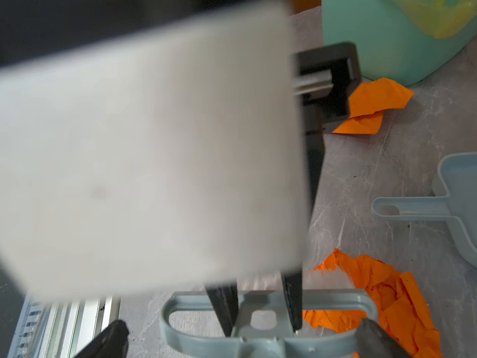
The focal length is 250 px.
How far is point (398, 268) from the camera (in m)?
0.253
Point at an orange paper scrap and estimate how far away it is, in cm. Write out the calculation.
Location: (379, 95)
Opposite edges: (341, 133), (396, 82)
Size in pixels = √((396 - 341)² + (133 - 82)²) = 75 px
Actual size ≈ 9.9 cm
Distance from the camera = focal length · actual size / size in pixels = 250 · 9.9 / 75 = 33.0 cm
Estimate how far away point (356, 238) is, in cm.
27.7
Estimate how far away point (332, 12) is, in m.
0.360
